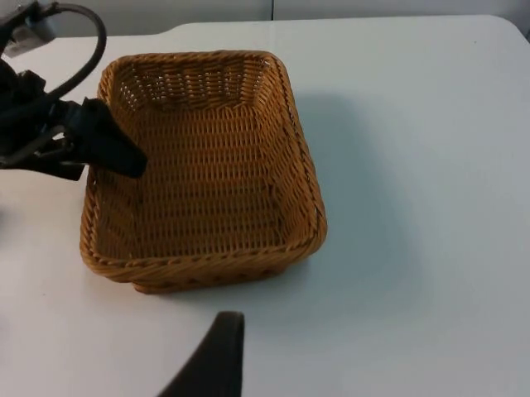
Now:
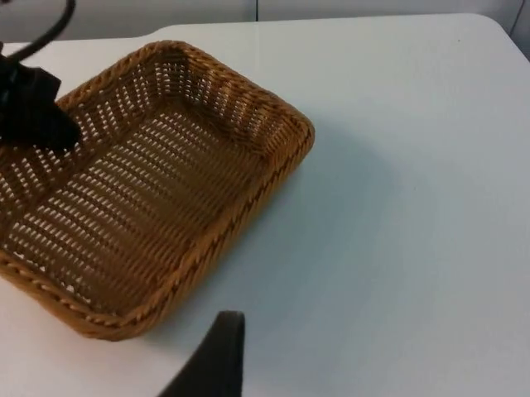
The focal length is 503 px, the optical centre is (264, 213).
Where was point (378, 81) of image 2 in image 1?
[393, 82]
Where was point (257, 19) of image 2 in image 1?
[272, 18]
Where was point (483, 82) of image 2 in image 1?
[499, 84]
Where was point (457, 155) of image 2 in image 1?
[472, 157]
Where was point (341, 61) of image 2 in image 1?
[356, 61]
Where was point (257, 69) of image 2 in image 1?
hidden
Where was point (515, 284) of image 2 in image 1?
[529, 289]
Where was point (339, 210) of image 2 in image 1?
[352, 211]
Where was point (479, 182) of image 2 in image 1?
[495, 185]
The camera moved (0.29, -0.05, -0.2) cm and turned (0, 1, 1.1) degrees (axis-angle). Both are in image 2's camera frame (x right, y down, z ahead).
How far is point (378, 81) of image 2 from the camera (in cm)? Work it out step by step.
In image 1: (393, 82)
Lens distortion: small
Corrected for the turn = (393, 82) rotated by (0, -1, -1.1) degrees = (381, 80)
Disparity in x = 381 - 378 = 3 px, too small to triangulate
Depth by eye: about 65.0 cm
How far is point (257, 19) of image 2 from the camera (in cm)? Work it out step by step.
In image 1: (272, 18)
Lens distortion: small
Corrected for the turn = (272, 18) rotated by (0, -1, -1.1) degrees = (259, 18)
Disparity in x = 259 - 257 = 2 px, too small to triangulate
Depth by eye: about 79.2 cm
